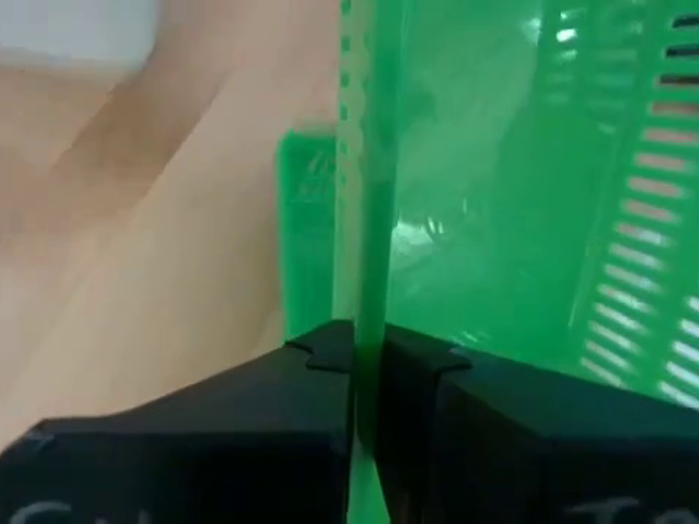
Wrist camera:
Relative to the camera, pixel (102, 251) sits at a depth of 23.3 cm.
Out of pixel (377, 451) and pixel (443, 79), closest to the camera is pixel (377, 451).
Pixel (182, 342) sits deeper in the scene than pixel (657, 188), by 3.9 cm.
The distance from the camera to pixel (331, 22) is 30.8 cm.
Looking through the camera, pixel (79, 141) is about 24.0 cm away.
